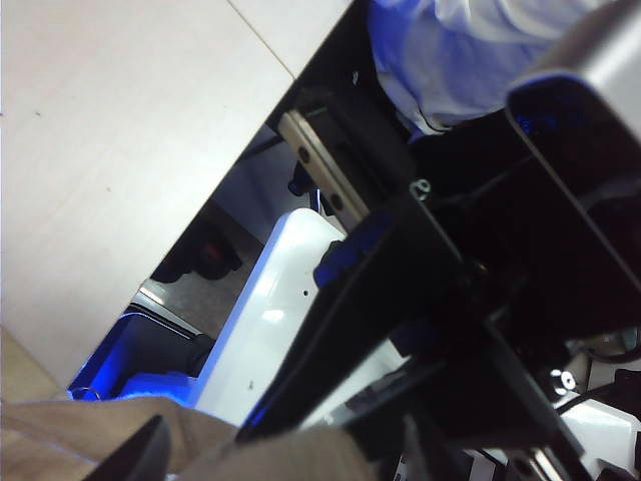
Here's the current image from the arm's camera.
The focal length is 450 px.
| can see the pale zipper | no |
